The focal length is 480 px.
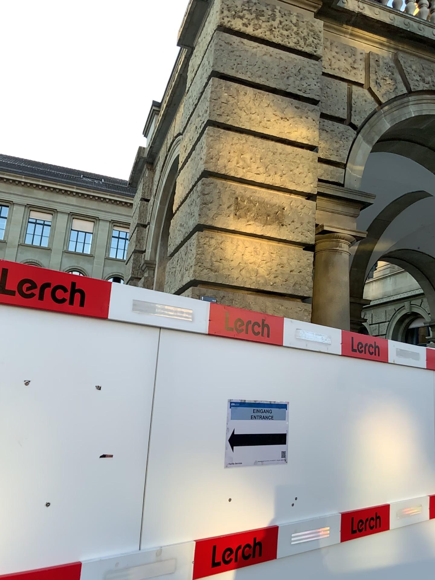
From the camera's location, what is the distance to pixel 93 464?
1765mm

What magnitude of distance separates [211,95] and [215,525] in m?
3.81

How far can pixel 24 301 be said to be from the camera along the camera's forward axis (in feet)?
5.41

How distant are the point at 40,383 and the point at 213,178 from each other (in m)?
3.11

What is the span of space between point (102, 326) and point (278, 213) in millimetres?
2940

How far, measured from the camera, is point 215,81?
15.2 feet

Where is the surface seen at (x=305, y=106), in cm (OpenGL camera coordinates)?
(89, 177, -483)

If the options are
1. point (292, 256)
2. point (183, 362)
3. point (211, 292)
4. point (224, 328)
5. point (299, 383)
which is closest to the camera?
point (183, 362)

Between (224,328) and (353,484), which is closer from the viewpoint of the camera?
(224,328)

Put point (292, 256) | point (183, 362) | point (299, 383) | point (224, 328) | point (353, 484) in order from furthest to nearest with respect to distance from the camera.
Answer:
point (292, 256), point (353, 484), point (299, 383), point (224, 328), point (183, 362)

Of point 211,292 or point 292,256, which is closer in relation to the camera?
point 211,292

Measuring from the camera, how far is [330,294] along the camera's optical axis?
489 centimetres

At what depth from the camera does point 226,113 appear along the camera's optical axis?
455cm

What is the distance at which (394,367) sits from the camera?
3.20 meters

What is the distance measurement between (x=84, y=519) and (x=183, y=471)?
1.51 feet

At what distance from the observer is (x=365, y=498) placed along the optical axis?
285 centimetres

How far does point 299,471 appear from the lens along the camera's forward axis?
248 cm

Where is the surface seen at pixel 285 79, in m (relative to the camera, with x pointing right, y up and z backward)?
(0.69, 2.04, -4.81)

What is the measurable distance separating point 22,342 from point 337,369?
5.91 feet

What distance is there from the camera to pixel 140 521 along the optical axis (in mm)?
1859

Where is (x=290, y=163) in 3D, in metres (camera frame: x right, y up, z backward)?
(0.70, 1.16, -4.63)

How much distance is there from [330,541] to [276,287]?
2.21 meters

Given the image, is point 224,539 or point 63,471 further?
point 224,539
